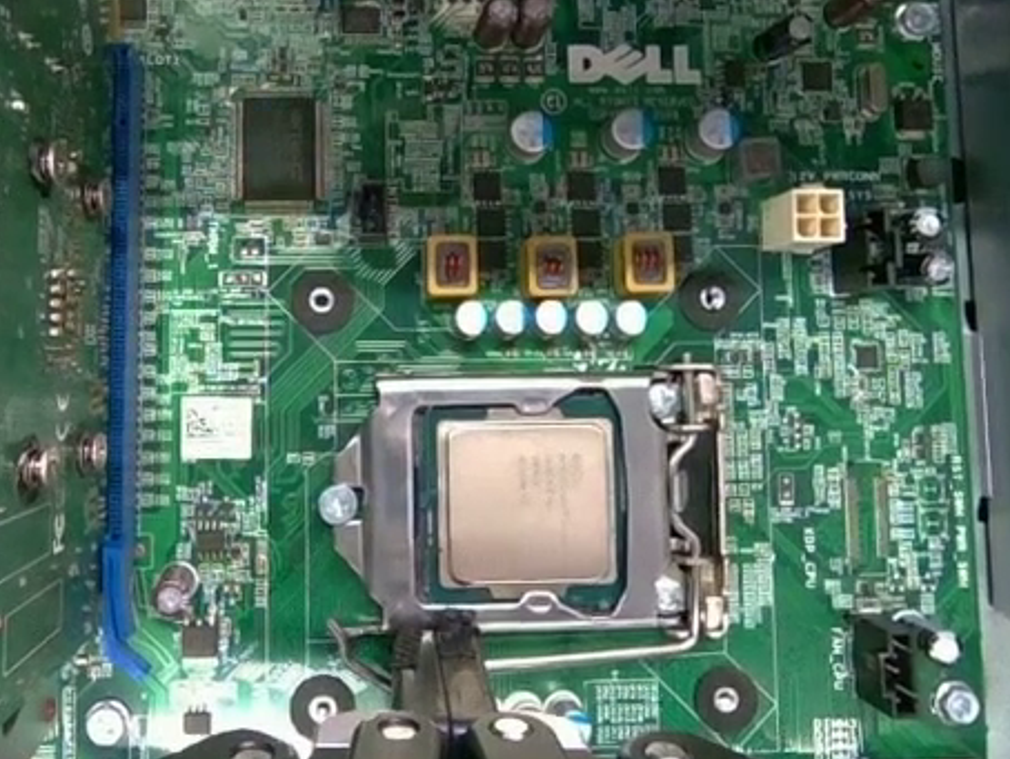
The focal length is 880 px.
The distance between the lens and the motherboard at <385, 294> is 16.9 centimeters.
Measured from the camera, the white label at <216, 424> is 16.4 centimeters away.
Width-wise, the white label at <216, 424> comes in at 1.3 centimeters.
